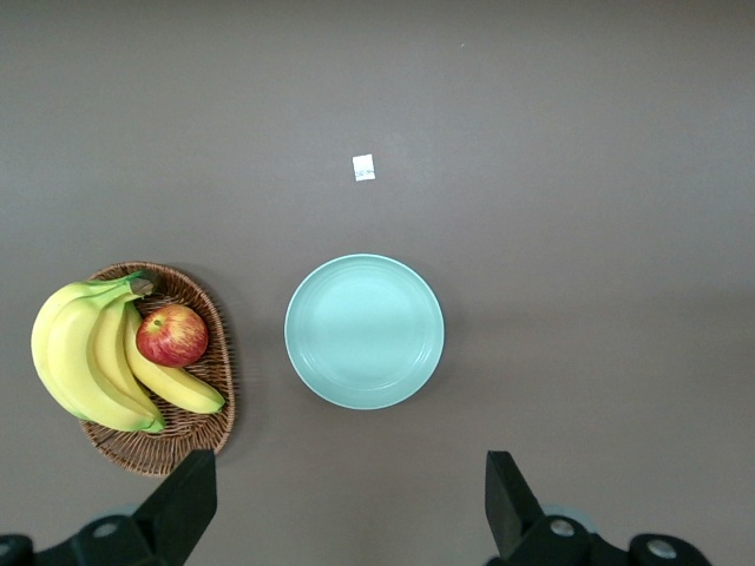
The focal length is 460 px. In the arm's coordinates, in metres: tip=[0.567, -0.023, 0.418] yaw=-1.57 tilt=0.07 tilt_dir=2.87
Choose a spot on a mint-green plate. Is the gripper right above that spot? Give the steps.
Mint-green plate: pixel (362, 317)
Going straight down, the gripper lands at: (379, 285)
Error right in the image ≈ -0.022 m
Error up in the image ≈ -0.042 m
Image right, in the arm's axes = (cos(yaw), sin(yaw)) = (cos(-1.57), sin(-1.57)) = (0.001, -1.000)
Image up, in the arm's axes = (-sin(yaw), cos(yaw)) = (1.000, 0.001)
Move = error right * image right + error up * image up = -0.022 * (0.001, -1.000) + (-0.042) * (1.000, 0.001) = (-0.042, 0.022) m
Target = tip + move = (0.567, -0.023) + (-0.042, 0.022) = (0.525, -0.001) m
Distance to move = sqrt((-0.042)^2 + 0.022^2) = 0.047 m
Lined up (within 0.02 m)? 0.047 >= 0.02, so no
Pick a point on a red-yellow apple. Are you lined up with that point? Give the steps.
Red-yellow apple: pixel (171, 336)
Going straight down, the gripper lands at: (379, 285)
Error right in the image ≈ -0.237 m
Error up in the image ≈ -0.046 m
Image right, in the arm's axes = (cos(yaw), sin(yaw)) = (cos(-1.57), sin(-1.57)) = (0.001, -1.000)
Image up, in the arm's axes = (-sin(yaw), cos(yaw)) = (1.000, 0.001)
Move = error right * image right + error up * image up = -0.237 * (0.001, -1.000) + (-0.046) * (1.000, 0.001) = (-0.046, 0.237) m
Target = tip + move = (0.567, -0.023) + (-0.046, 0.237) = (0.521, 0.214) m
Distance to move = sqrt((-0.046)^2 + 0.237^2) = 0.241 m
Lined up (within 0.02 m)? 0.241 >= 0.02, so no
